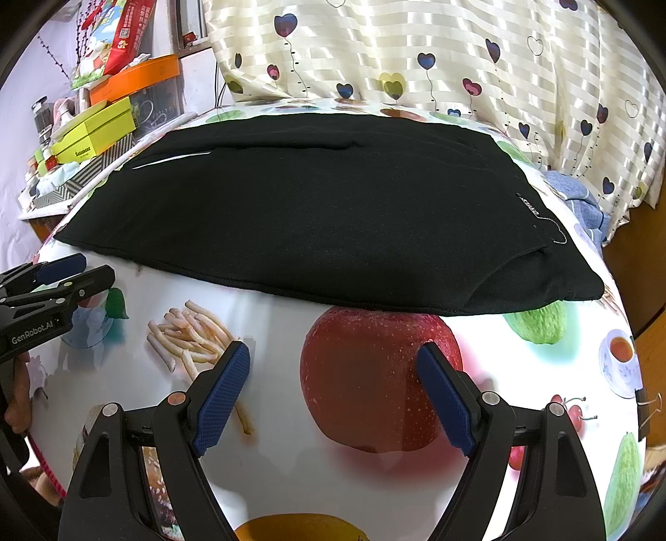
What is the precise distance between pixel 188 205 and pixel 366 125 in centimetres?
26.1

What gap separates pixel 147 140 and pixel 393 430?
72.3 cm

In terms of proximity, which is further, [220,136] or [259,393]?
[220,136]

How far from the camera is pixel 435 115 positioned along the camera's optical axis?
444 millimetres

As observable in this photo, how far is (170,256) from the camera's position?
0.16 meters

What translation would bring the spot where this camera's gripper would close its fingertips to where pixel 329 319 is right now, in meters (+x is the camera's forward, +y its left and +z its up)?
(0.005, 0.002, 0.016)

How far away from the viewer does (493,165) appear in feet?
0.81

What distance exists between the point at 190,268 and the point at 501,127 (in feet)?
2.22

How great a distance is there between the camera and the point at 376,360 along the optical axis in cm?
11.9

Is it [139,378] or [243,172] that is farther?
[243,172]

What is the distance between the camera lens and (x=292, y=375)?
0.11 meters

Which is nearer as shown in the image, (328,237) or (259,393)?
(259,393)

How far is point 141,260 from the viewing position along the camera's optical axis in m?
0.16

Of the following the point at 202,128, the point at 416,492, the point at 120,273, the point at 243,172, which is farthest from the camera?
the point at 202,128

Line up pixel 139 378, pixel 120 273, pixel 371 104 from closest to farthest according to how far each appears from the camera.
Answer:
pixel 139 378
pixel 120 273
pixel 371 104

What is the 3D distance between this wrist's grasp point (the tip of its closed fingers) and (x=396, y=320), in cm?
3.7

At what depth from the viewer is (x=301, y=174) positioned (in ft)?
0.72

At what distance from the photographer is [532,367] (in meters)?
0.11

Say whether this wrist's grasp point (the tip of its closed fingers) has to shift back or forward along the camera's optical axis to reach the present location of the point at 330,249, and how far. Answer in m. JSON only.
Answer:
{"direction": "forward", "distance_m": 0.028}

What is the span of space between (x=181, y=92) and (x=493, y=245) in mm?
872

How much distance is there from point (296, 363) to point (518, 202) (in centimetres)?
24.3

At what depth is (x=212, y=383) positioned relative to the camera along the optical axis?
0.08m

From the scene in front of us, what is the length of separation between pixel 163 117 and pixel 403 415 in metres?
0.84

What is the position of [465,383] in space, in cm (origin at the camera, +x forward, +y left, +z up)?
(7.7, -4.8, -3.7)

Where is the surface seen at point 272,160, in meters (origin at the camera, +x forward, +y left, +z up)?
(0.242, 0.061, 0.123)

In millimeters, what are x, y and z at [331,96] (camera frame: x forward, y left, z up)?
(510, -2, 446)

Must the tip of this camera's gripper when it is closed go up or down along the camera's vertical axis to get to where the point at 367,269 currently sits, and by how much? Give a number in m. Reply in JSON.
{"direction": "up", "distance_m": 0.042}
